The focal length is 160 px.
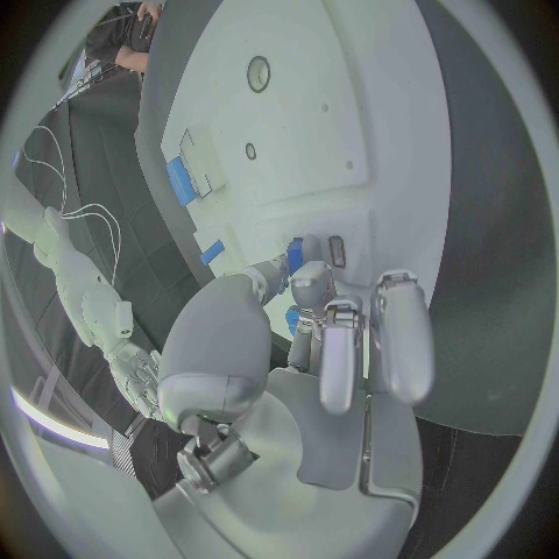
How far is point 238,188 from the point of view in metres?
0.158

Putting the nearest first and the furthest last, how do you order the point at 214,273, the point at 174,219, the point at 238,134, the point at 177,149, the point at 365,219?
the point at 365,219, the point at 238,134, the point at 177,149, the point at 214,273, the point at 174,219

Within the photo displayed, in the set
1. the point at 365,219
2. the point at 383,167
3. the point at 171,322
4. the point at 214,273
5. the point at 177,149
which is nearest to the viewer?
the point at 383,167

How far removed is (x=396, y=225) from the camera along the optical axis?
8.4 cm

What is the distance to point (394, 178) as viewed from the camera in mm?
71

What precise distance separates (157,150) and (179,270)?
3.068 feet

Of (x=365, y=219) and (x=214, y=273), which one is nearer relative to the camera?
(x=365, y=219)

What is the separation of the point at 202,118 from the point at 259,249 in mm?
150

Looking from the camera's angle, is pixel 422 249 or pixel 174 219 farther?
pixel 174 219

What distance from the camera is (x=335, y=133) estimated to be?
0.072 m

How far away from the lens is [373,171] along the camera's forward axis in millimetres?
77

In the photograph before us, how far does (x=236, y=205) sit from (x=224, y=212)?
0.038 metres

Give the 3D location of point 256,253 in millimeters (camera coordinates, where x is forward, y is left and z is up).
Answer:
(206, 35, 30)

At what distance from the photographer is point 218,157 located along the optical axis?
0.492ft

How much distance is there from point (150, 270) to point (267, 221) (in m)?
1.101

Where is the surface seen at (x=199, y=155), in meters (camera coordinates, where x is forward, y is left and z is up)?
(0.138, 0.093, 0.112)

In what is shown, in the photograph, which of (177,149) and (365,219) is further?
(177,149)

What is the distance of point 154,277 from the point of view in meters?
0.862

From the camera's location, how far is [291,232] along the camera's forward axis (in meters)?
0.141

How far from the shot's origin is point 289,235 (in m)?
0.145

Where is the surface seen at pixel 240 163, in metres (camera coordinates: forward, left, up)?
(0.131, 0.041, 0.091)

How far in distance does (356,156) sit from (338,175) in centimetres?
1.6

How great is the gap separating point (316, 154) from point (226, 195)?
133mm
